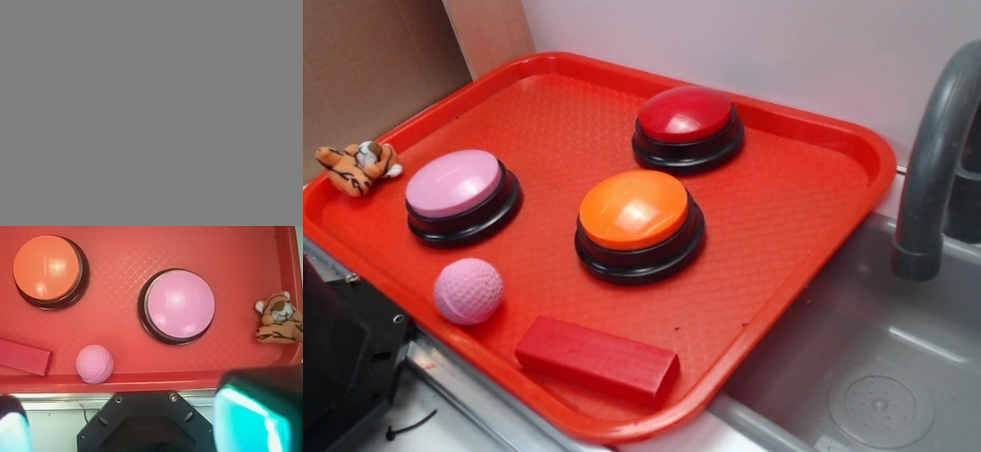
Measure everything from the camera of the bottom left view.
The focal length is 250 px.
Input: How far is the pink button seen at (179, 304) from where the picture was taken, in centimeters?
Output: 26.0
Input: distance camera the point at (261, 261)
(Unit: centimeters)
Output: 30.8
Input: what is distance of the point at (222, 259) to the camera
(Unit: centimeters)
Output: 30.3
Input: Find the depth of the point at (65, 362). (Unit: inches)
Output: 11.0
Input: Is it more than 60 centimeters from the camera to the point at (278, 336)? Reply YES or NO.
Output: NO
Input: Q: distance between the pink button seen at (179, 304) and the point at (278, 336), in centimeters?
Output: 11.6
